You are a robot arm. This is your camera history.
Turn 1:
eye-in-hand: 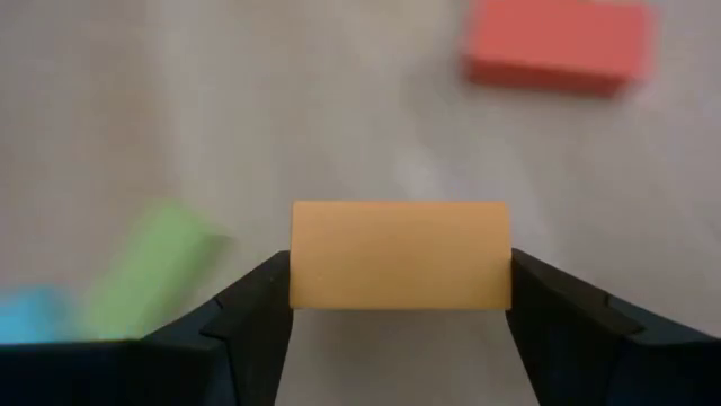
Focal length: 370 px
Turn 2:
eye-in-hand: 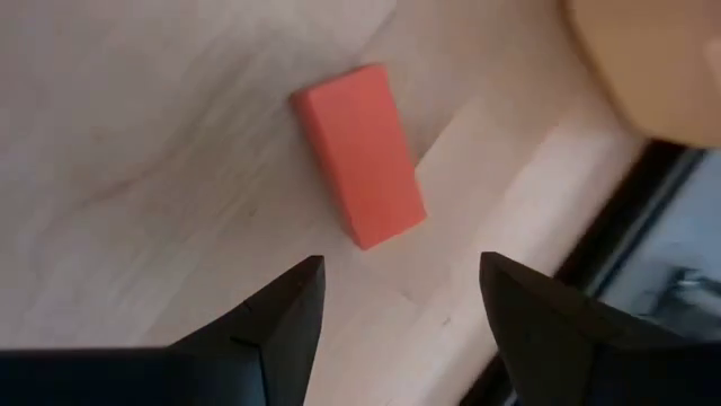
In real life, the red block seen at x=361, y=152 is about 5.8 cm long.
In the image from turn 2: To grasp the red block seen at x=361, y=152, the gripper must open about 3.1 cm.
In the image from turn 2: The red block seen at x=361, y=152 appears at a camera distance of 12.1 cm.
